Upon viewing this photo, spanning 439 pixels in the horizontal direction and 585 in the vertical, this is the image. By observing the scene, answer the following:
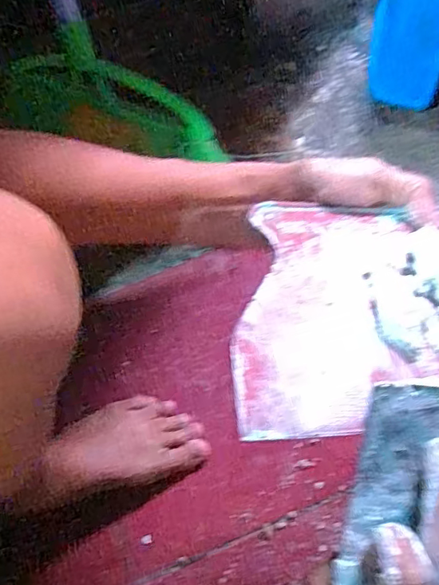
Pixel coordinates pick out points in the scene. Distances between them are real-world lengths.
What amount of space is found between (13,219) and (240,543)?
397 millimetres

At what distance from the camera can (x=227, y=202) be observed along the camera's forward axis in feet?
1.119

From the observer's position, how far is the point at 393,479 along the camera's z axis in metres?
0.228

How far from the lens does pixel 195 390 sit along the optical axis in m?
0.563

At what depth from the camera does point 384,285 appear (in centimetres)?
26.9

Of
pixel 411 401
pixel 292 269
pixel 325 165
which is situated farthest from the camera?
pixel 325 165

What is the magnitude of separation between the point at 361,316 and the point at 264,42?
53.4 centimetres

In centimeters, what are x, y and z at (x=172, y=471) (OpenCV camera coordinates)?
(-4.3, 17.7, 52.3)

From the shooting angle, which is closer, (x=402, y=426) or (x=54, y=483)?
(x=402, y=426)

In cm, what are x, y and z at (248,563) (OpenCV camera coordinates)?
(2.9, 25.9, 49.3)

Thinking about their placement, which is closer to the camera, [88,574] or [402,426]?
[402,426]

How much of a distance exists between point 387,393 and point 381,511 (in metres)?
0.056

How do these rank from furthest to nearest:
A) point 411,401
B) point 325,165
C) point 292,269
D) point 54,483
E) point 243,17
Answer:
point 243,17, point 54,483, point 325,165, point 292,269, point 411,401

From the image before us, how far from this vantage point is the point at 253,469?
521mm

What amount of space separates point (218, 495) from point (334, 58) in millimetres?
538

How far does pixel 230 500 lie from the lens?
517mm

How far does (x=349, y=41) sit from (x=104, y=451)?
0.566 m

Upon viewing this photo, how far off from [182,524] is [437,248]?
0.383 metres

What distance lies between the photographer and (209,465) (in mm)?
529

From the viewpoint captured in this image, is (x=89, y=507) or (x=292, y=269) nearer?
(x=292, y=269)

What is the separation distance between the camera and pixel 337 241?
291mm

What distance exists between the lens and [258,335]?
0.248 m

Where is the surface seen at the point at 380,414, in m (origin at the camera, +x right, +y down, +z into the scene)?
(0.071, 0.054, 0.224)
